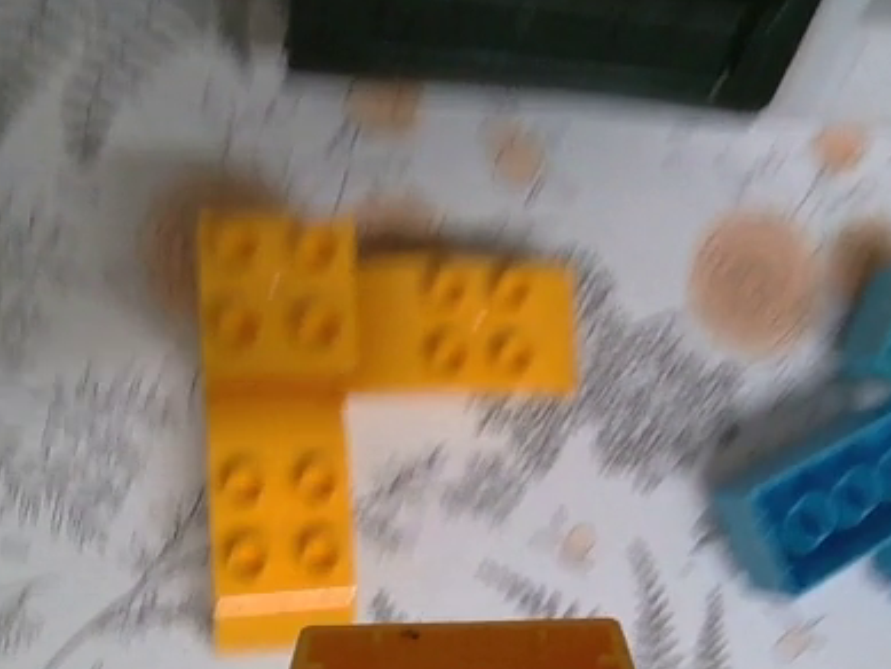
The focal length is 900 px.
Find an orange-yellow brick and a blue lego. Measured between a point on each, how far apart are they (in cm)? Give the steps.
Orange-yellow brick: at (280, 459), depth: about 20.0 cm
Blue lego: at (814, 509), depth: about 23.7 cm
Difference across the image: about 13.6 cm
Depth difference = 23.7 - 20.0 = 3.7 cm
Straight-line distance = sqrt(difference across the image^2 + depth difference^2) = sqrt(13.6^2 + 3.7^2) = 14.1 cm
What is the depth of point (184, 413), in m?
0.213
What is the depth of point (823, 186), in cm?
26.4
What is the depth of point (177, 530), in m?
0.212
